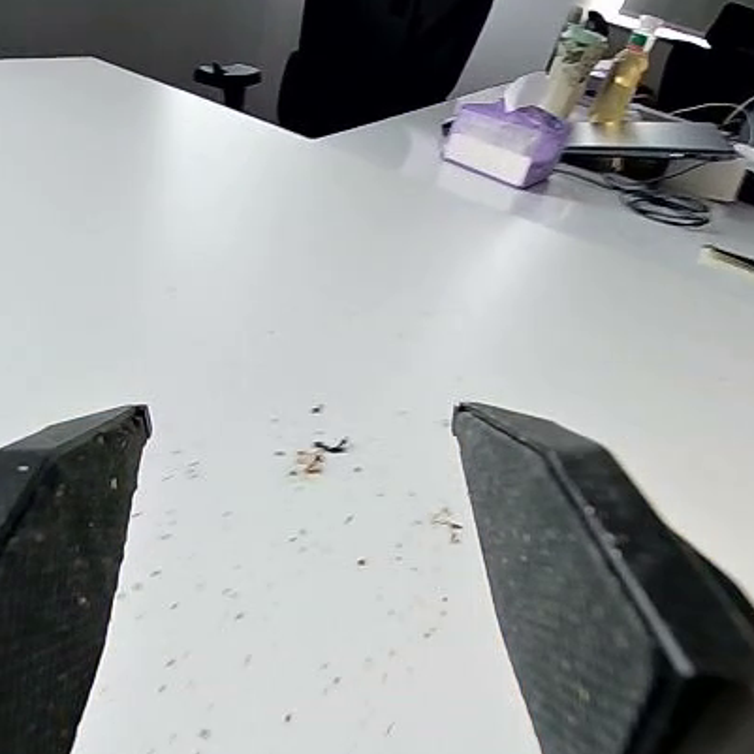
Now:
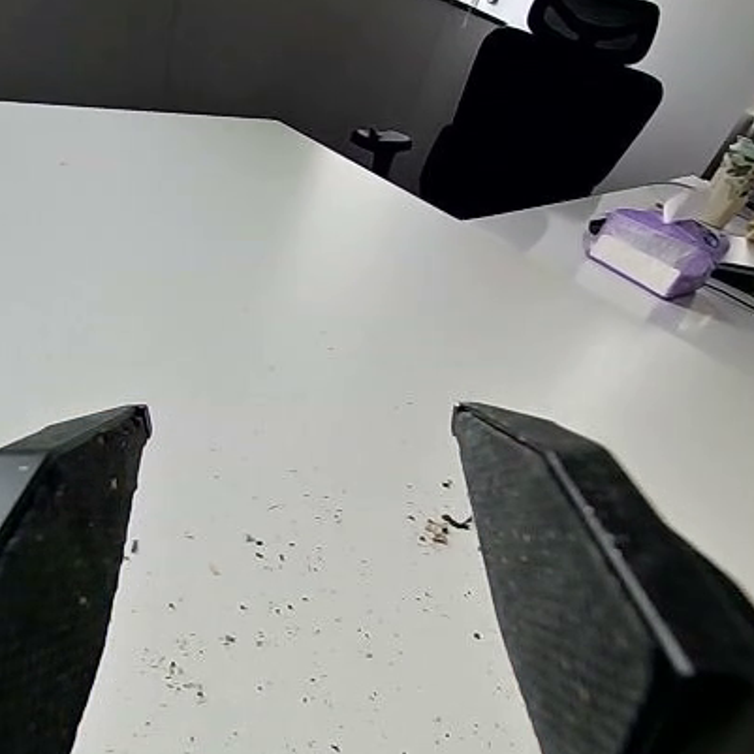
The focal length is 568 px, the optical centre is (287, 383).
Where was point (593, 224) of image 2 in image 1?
[444, 127]
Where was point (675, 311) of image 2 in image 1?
[534, 199]
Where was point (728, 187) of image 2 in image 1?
[566, 75]
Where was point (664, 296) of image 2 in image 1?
[520, 186]
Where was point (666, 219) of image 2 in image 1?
[509, 107]
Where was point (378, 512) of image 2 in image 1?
[244, 459]
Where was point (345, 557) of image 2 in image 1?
[207, 520]
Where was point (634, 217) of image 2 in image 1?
[479, 110]
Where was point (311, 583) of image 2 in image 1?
[166, 562]
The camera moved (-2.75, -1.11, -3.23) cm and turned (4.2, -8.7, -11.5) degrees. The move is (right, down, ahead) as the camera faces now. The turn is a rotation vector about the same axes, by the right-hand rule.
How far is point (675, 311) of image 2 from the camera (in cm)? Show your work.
Match in image 1: (534, 199)
Lens distortion: small
With the camera's turn undone = (534, 199) rotated by (-4.2, 8.7, 11.5) degrees = (669, 295)
Parallax in y = 295 - 311 = -16 px
Pixels from centre = 295 - 383 = -88 px
Depth = (focal length × move down - pixels from centre × move ahead) / parallax = (568 × (-1.11) - (-88) × (-3.23)) / (-16) = (-630.48 - 284.24) / (-16) = -914.72 / (-16) = 57.2 cm
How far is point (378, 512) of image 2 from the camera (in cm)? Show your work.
Match in image 1: (244, 459)
Lens distortion: small
With the camera's turn undone = (244, 459) rotated by (-4.2, 8.7, 11.5) degrees = (311, 500)
Parallax in x = 311 - 378 = -67 px
Pixels from centre = 311 - 287 = 24 px
Depth = (focal length × move right - pixels from centre × move ahead) / parallax = (568 × (-2.75) - 24 × (-3.23)) / (-67) = (-1562 - (-77.52)) / (-67) = -1484.48 / (-67) = 22.2 cm
